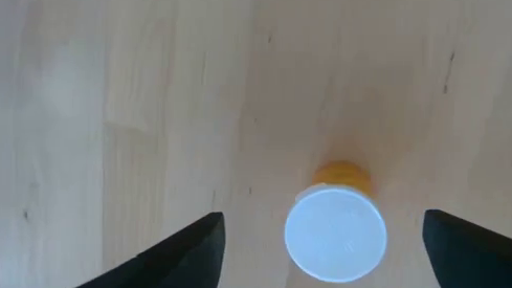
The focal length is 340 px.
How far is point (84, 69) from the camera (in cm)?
22.1
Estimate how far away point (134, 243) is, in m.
0.25
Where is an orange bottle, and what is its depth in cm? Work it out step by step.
Pixel: (336, 227)
Edge pixels: (284, 239), (378, 209)
Size in pixels = sqrt((378 - 284)^2 + (239 - 209)^2) = 99 px
Real size ≈ 4.4 cm
Depth = focal length * real size / size in pixels = 340 * 4.4 / 99 = 15.1 cm
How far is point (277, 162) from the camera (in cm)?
21.4
